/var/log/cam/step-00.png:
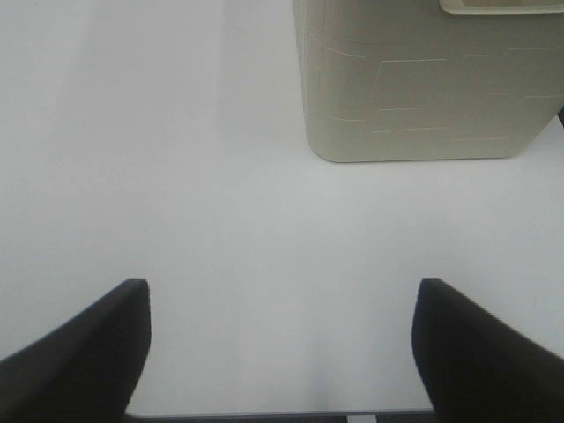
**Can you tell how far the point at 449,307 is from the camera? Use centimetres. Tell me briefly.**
10 cm.

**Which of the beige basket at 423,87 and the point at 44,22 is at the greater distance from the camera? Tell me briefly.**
Farther: the point at 44,22

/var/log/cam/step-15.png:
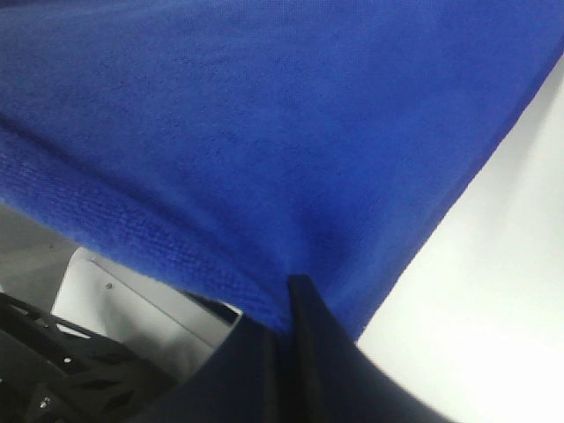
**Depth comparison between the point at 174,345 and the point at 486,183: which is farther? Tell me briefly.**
The point at 174,345, it's more distant.

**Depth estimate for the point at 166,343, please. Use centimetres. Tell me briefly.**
Roughly 63 cm from the viewpoint.

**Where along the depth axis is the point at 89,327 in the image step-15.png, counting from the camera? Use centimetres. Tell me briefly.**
Its depth is about 68 cm.

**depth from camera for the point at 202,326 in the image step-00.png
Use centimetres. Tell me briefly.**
Somewhere near 33 cm.

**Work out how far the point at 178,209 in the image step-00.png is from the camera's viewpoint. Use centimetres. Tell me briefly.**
38 cm or so.

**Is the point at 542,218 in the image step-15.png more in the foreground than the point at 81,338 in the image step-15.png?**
yes

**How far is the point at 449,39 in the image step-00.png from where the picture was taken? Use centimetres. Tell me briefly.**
I'd estimate 29 cm.

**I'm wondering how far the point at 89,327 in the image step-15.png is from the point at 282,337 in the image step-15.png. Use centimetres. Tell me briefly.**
About 68 cm apart.

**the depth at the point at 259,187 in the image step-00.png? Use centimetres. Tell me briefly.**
40 cm, roughly.

